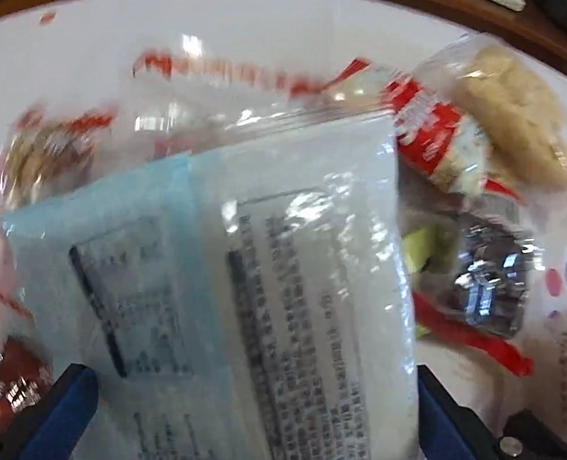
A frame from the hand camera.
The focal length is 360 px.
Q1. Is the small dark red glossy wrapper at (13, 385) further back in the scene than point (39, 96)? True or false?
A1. False

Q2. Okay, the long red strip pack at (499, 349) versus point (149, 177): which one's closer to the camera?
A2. Point (149, 177)

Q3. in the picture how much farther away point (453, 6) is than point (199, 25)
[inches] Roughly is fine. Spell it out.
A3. Twenty-two inches

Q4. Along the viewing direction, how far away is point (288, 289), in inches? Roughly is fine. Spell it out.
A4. Three inches

